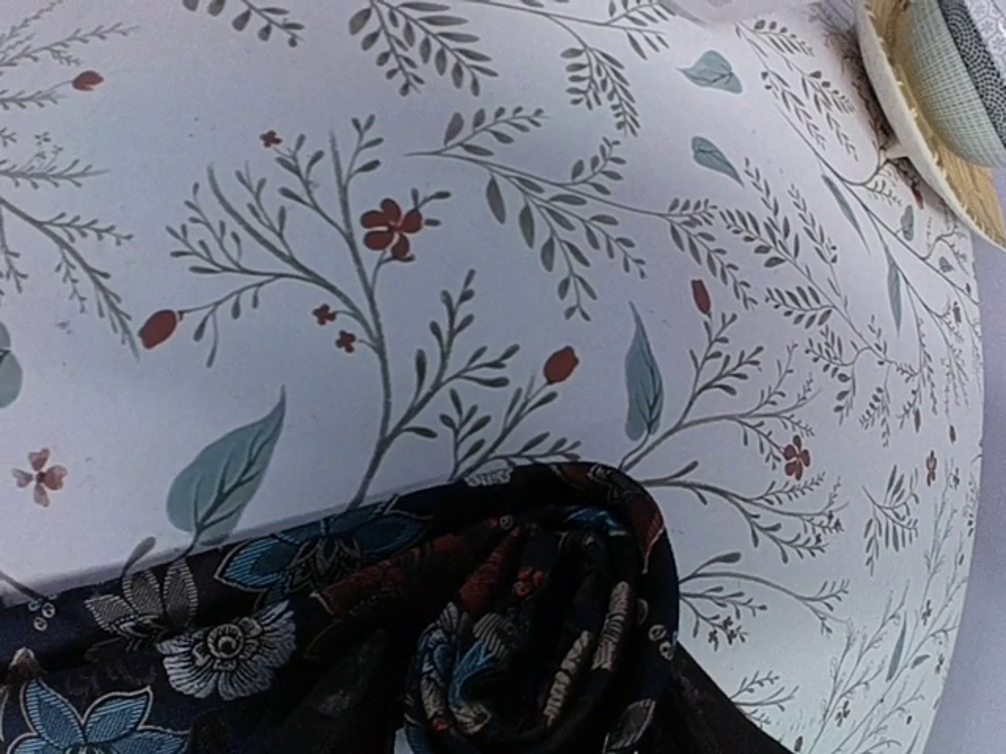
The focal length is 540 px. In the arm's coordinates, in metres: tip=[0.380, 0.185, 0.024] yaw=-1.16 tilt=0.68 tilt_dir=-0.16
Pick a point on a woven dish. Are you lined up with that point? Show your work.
Woven dish: at (945, 176)
Where the gripper would land if it went straight down: (512, 647)
Offset right in the image: about 0.206 m
Offset up in the image: about 0.142 m
Image right, in the arm's axes = (cos(yaw), sin(yaw)) = (cos(-1.16), sin(-1.16)) = (0.399, -0.917)
Image up, in the arm's axes = (-sin(yaw), cos(yaw)) = (0.917, 0.399)
Move = offset right * image right + offset up * image up = 0.206 * (0.399, -0.917) + 0.142 * (0.917, 0.399) = (0.212, -0.132) m
Goal = tip + move = (0.380, 0.185) + (0.212, -0.132) = (0.592, 0.053) m
Distance to move = sqrt(0.212^2 + (-0.132)^2) = 0.250 m
Lined up (within 0.02 m)? 0.250 >= 0.02, so no
